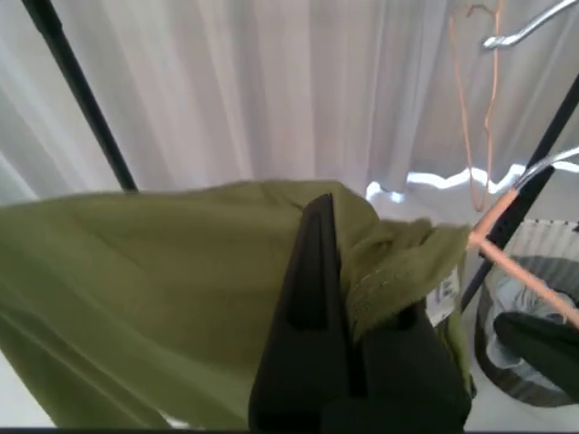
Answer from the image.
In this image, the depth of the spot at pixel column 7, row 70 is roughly 113.0 centimeters.
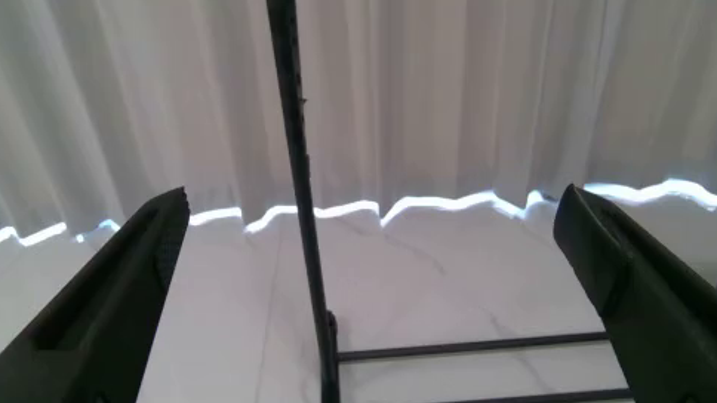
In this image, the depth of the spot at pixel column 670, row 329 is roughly 13.9 centimeters.
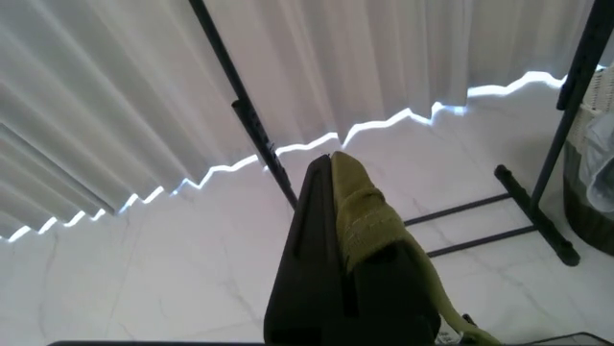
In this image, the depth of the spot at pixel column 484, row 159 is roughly 126.5 centimeters.
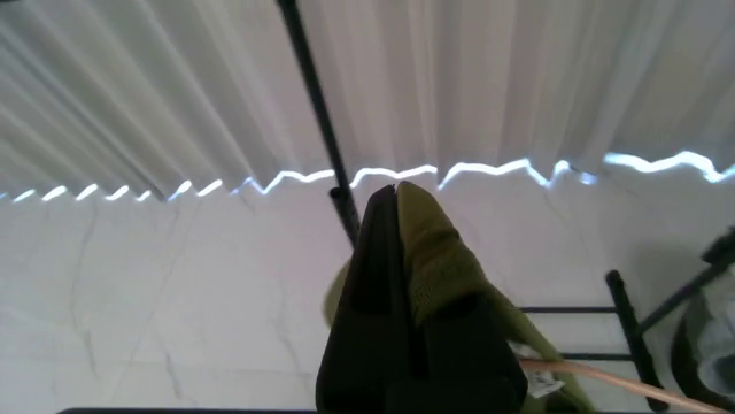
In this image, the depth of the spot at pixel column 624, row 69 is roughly 111.2 centimeters.
